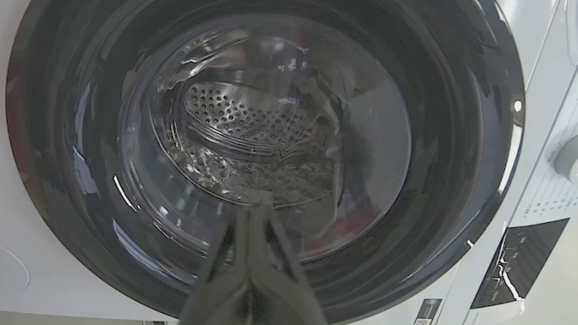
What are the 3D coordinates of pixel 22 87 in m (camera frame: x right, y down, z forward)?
(-0.248, -0.070, 0.364)

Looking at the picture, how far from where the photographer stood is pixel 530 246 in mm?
533

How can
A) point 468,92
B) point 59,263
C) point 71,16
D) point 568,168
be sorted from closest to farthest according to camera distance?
point 71,16, point 468,92, point 568,168, point 59,263

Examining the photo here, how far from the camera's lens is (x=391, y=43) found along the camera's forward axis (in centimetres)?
37.3

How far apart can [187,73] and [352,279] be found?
30.2 centimetres

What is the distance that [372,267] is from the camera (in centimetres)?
49.4

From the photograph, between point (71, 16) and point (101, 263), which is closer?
point (71, 16)

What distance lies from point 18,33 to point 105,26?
8.1 centimetres

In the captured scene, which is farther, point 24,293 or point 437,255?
point 24,293

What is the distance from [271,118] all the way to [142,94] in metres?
0.138

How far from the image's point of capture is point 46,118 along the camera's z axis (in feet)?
1.262

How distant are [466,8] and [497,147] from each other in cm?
14.0

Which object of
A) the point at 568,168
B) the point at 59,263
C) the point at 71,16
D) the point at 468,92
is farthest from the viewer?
the point at 59,263

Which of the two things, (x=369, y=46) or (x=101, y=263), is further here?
(x=101, y=263)

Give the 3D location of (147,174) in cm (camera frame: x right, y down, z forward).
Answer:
(-16.0, 1.4, 45.9)

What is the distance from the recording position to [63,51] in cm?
35.0

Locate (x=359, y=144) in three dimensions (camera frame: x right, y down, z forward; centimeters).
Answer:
(7.6, -2.0, 46.3)

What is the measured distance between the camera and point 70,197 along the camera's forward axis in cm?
43.3

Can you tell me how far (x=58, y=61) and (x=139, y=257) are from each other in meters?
0.244

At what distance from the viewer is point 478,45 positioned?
0.361 m

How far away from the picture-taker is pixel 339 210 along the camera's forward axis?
0.508m

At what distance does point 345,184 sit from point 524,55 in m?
0.220

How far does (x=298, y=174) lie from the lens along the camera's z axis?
49.8 cm
